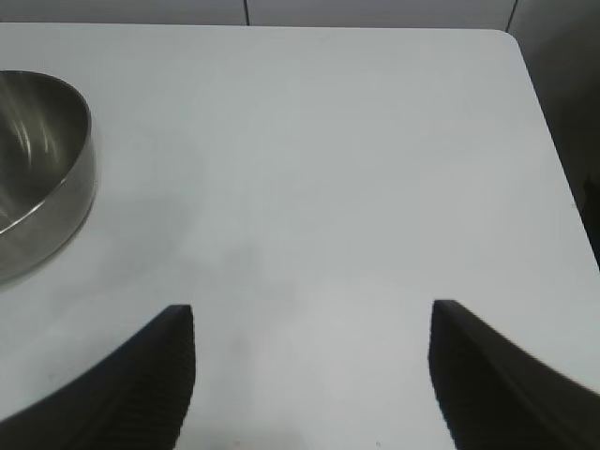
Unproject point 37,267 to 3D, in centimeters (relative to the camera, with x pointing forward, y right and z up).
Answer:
(39.0, -21.3, -4.3)

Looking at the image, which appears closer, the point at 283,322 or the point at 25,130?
the point at 283,322

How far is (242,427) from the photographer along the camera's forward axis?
319 millimetres

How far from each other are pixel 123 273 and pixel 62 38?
368 millimetres

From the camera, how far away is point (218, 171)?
458 millimetres

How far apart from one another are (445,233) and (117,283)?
0.275 m

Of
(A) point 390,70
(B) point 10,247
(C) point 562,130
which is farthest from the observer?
(C) point 562,130

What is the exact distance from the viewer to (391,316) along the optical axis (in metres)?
0.368

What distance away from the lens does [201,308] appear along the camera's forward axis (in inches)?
14.55

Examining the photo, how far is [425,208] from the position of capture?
434mm

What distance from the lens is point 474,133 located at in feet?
1.628

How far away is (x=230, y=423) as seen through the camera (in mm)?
321

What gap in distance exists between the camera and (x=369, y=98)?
1.736 ft

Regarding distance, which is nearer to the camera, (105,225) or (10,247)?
(10,247)

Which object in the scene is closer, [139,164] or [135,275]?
[135,275]

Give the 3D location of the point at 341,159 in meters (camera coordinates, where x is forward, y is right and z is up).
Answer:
(0.470, 0.038, 0.054)

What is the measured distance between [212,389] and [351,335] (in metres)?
0.106

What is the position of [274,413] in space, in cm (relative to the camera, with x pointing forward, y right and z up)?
(32.4, -1.9, -13.4)

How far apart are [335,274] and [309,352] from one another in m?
0.069

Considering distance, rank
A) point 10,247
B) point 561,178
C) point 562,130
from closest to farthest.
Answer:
point 10,247
point 561,178
point 562,130

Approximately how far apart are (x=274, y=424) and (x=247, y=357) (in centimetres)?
4.9

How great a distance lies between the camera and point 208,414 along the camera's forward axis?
12.78 inches

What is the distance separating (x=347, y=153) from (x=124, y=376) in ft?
1.338
